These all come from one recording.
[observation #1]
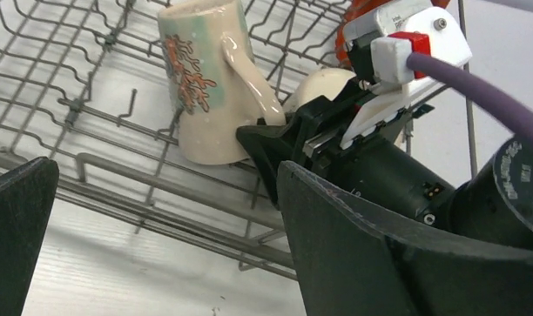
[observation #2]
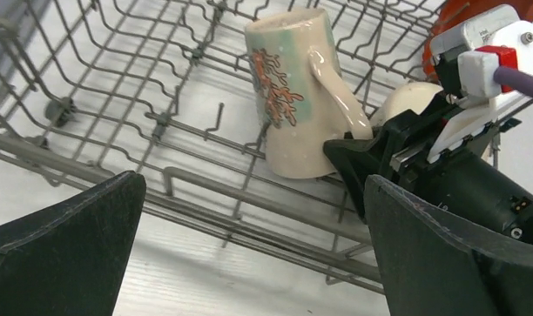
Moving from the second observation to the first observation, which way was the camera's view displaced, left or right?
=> right
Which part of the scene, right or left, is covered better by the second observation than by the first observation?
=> left
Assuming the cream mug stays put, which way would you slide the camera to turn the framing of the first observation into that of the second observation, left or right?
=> left
